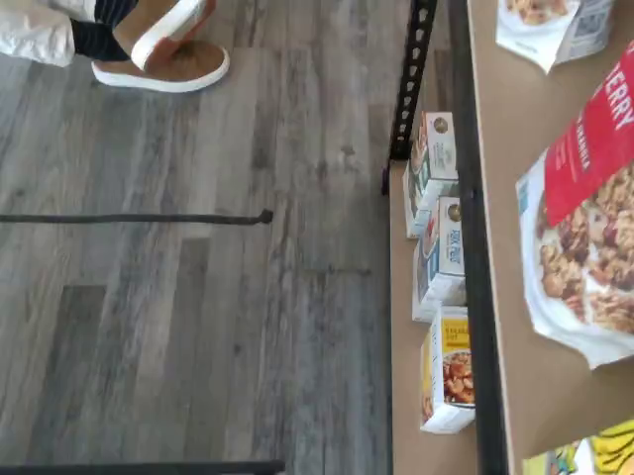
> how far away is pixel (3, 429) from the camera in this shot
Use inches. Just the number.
40.0
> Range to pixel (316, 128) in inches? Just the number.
50.8
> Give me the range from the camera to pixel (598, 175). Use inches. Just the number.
10.5
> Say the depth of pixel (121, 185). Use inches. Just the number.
48.6
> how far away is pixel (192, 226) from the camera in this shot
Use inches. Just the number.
46.7
